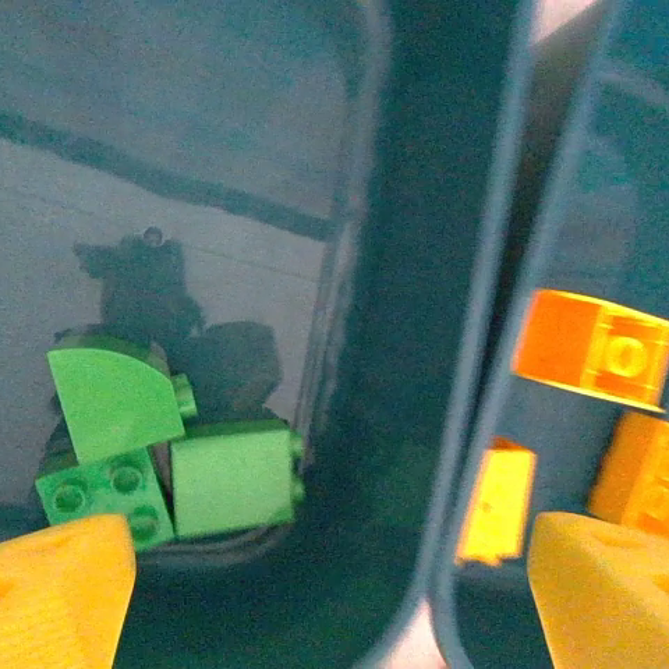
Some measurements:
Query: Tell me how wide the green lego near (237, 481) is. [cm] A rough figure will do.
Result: 4 cm
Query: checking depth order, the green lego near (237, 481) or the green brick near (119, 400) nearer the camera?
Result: the green brick
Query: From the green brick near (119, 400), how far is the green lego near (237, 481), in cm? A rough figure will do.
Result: 5 cm
